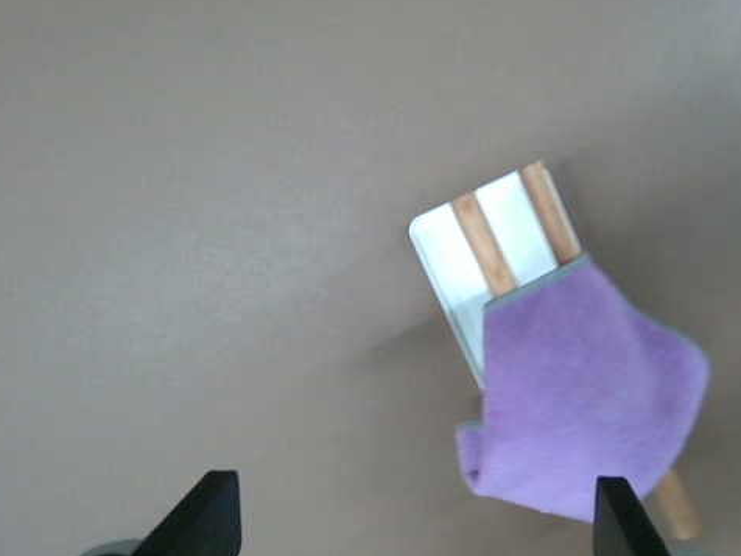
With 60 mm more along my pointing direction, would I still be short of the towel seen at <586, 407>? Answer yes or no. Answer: yes
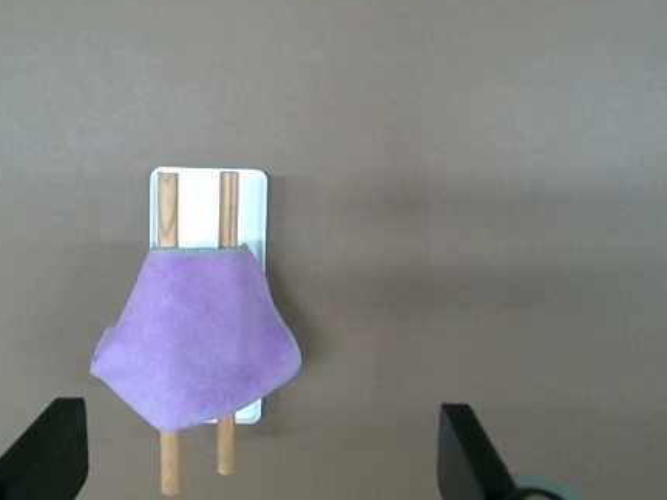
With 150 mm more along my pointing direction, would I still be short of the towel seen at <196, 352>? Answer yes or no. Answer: yes
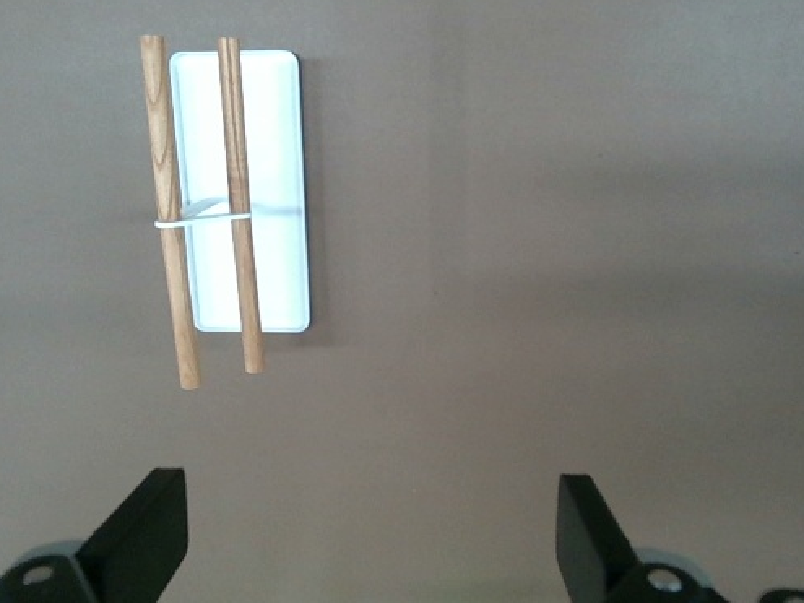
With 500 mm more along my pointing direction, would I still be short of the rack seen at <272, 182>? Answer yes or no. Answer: no
